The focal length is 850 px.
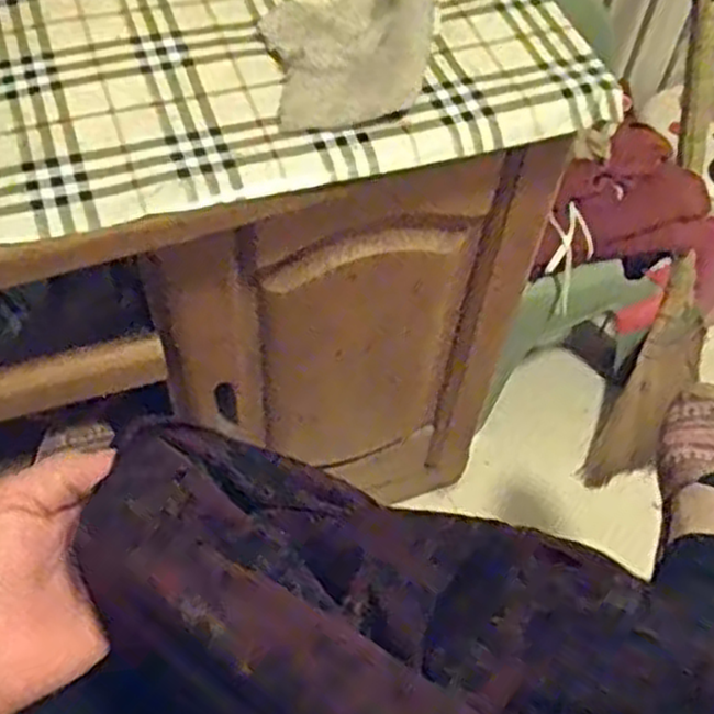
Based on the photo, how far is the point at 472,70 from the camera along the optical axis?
666mm

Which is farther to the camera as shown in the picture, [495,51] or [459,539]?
[495,51]

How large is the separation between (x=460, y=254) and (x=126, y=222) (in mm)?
339

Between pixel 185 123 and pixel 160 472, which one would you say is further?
pixel 185 123

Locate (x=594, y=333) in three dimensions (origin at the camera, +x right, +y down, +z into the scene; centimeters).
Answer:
(36.4, -3.6, 132.1)

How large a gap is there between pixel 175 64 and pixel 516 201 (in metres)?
0.307

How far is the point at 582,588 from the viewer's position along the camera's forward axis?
33.9 cm

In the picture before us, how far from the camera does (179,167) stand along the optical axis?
58.7cm

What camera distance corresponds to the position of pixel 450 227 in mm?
755

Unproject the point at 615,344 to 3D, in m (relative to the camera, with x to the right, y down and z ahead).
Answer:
(0.391, -0.018, 1.304)

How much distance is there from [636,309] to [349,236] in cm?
70.2

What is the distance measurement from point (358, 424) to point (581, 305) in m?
0.389

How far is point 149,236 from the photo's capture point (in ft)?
1.895

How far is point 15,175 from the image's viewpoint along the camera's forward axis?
0.575m

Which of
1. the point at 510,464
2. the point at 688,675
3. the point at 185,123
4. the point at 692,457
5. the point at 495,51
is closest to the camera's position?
the point at 688,675

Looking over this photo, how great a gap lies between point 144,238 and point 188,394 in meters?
0.262

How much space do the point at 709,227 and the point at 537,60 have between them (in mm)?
635

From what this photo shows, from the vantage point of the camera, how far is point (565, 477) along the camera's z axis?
4.136 ft

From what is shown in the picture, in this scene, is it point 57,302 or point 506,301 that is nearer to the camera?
point 57,302

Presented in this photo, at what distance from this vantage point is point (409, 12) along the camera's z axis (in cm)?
64.6

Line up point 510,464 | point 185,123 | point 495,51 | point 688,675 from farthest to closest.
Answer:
point 510,464 → point 495,51 → point 185,123 → point 688,675

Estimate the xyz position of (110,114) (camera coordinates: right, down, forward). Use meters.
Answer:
(-0.176, -0.173, 0.615)

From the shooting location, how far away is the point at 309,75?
641mm
